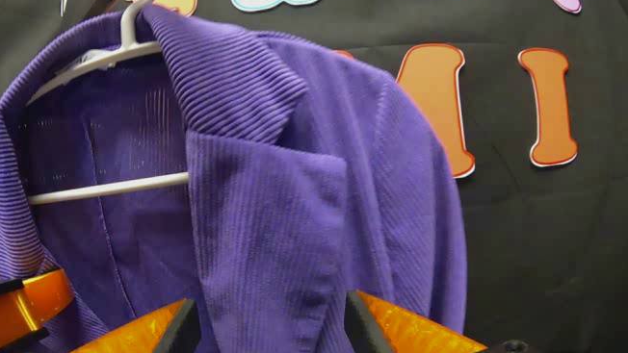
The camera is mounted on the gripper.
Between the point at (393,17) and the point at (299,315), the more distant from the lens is the point at (393,17).
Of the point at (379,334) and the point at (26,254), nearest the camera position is the point at (379,334).
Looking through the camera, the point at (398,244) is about 20.4 centimetres away.
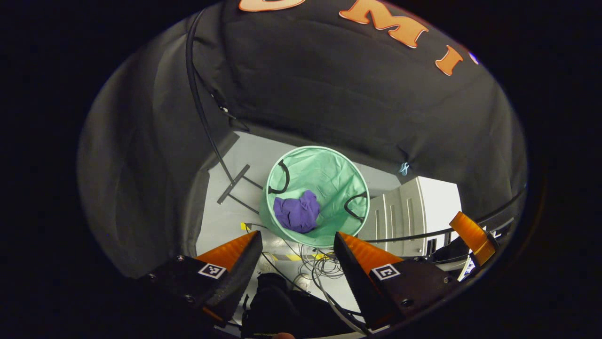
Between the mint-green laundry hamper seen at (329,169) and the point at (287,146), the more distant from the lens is the point at (287,146).
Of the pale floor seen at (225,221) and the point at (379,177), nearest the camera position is the pale floor seen at (225,221).
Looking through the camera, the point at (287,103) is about 72.6 centimetres away.
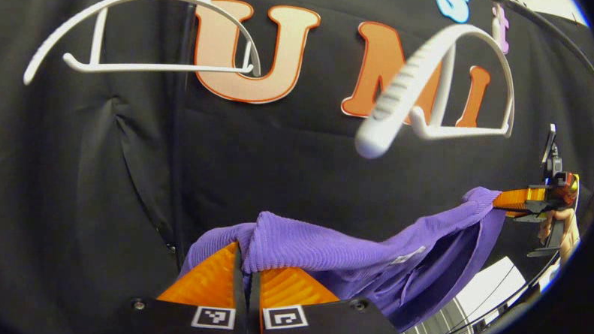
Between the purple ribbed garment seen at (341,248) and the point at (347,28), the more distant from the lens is the point at (347,28).
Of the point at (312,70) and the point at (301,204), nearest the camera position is the point at (312,70).
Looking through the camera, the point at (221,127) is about 60.9 centimetres away.
